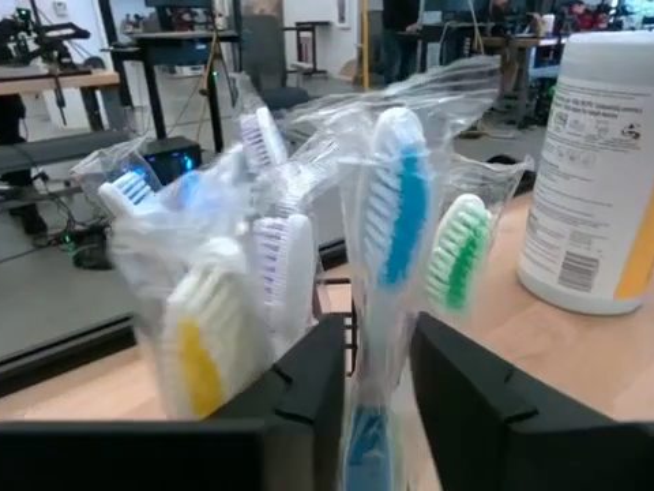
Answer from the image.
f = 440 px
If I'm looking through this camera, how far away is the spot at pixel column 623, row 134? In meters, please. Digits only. 0.30
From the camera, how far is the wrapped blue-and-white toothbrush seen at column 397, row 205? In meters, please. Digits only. 0.10
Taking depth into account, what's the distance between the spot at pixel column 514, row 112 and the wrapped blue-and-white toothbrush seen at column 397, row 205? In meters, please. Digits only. 4.80
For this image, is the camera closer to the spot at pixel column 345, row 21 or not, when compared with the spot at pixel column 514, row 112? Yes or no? no
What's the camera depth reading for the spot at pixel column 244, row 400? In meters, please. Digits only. 0.06
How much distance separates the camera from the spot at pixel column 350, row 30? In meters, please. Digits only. 5.78
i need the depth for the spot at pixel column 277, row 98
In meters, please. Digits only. 3.34
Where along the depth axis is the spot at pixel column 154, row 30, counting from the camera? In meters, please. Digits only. 2.72
